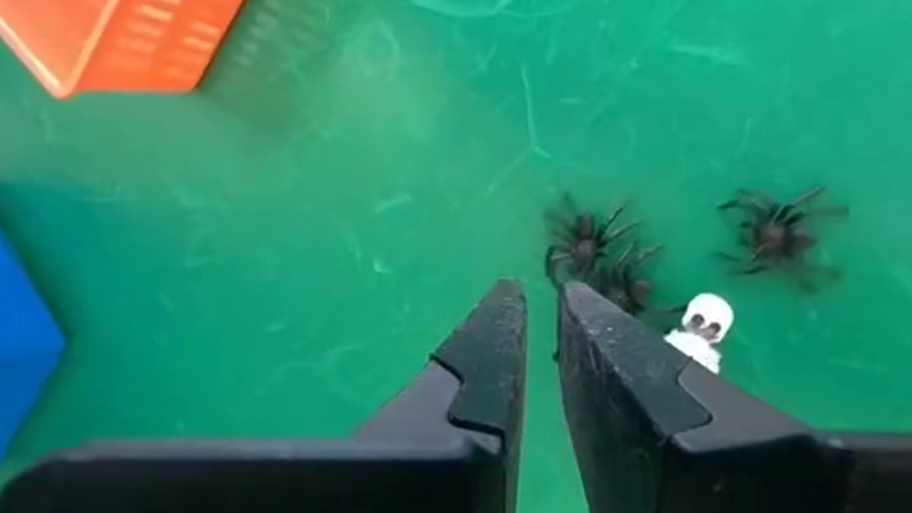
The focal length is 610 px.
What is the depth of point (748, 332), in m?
0.169
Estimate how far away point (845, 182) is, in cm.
16.1
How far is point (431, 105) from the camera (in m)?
0.216
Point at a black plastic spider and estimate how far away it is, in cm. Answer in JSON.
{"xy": [583, 233], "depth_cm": 18.9}
